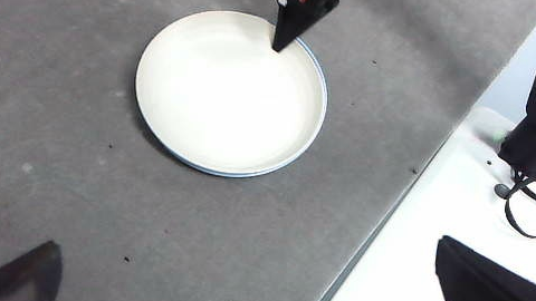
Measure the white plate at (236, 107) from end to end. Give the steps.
Real size ≈ 21.2 cm
Edges: (146, 47), (312, 140)
Size in the image = sqrt((312 - 146)^2 + (140 - 47)^2) = 190 px
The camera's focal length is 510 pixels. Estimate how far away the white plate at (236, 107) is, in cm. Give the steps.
Depth = focal length * real size / size in the image = 510 * 21.2 / 190 = 56.9 cm
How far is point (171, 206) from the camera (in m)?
0.494
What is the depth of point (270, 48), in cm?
61.5
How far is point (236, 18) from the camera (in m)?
0.624
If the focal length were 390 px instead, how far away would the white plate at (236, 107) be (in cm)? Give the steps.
Depth = focal length * real size / size in the image = 390 * 21.2 / 190 = 43.5 cm
